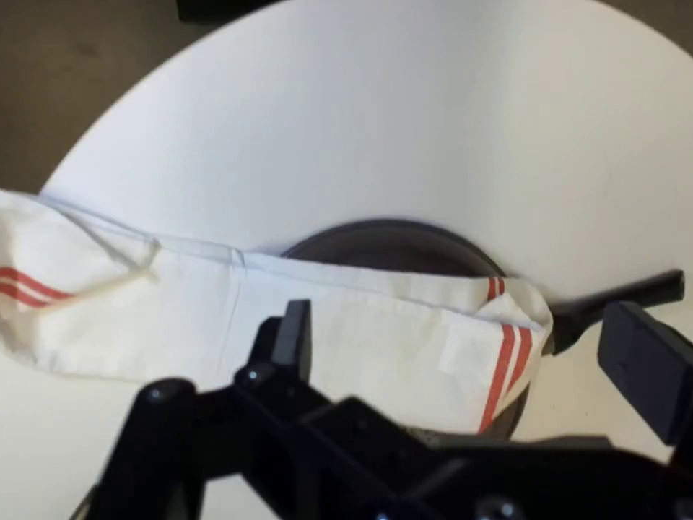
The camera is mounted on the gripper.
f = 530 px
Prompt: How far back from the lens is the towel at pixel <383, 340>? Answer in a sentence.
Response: It's 47.1 centimetres away.

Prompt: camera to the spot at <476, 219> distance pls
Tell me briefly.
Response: About 52.3 centimetres from the camera.

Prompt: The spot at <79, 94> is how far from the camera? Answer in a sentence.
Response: It's about 124.2 centimetres away.

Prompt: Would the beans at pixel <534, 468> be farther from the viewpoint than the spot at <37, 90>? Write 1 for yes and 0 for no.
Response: I don't see any beans in this image.

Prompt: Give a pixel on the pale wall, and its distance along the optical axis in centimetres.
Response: No pale wall in view, so I can't say.

